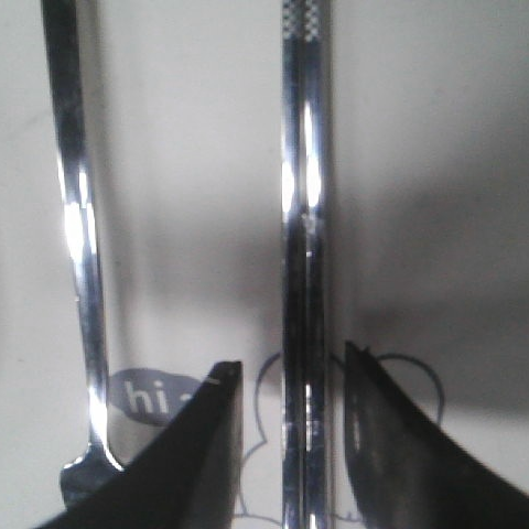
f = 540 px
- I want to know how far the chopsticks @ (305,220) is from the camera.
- 12.0cm
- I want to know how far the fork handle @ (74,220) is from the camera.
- 12.9cm
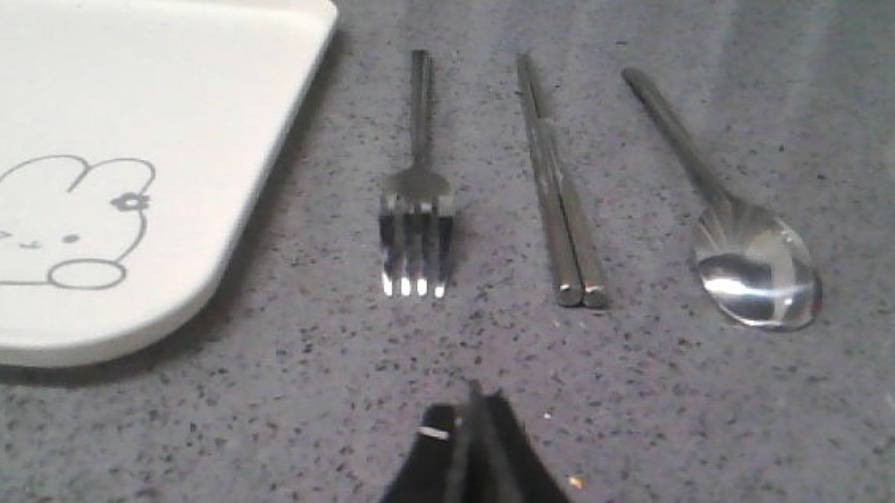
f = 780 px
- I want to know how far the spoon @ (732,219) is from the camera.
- 26.5cm
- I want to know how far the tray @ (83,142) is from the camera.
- 27.8cm
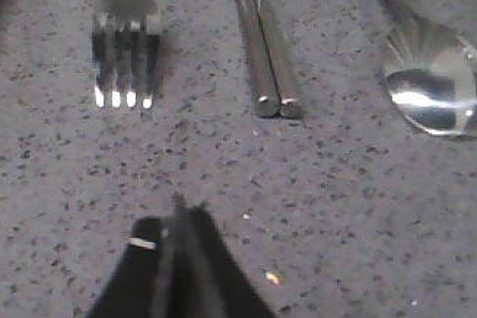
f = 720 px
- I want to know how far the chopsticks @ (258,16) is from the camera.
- 26.4cm
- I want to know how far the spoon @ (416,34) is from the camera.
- 26.3cm
